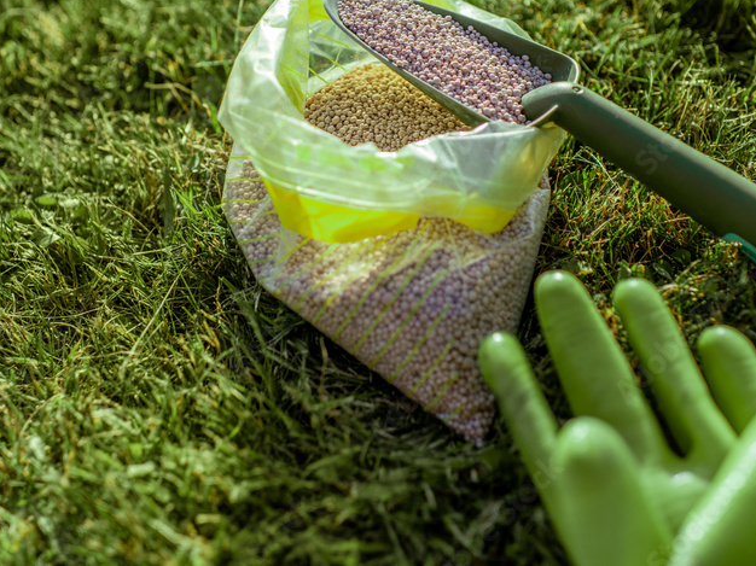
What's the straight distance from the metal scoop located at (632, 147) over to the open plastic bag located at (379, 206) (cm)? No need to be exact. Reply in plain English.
It comes to 14 centimeters.
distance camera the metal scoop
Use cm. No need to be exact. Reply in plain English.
It's roughly 51 centimeters from the lens.
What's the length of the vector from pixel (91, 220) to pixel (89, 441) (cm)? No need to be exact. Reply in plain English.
I get 15 centimeters.
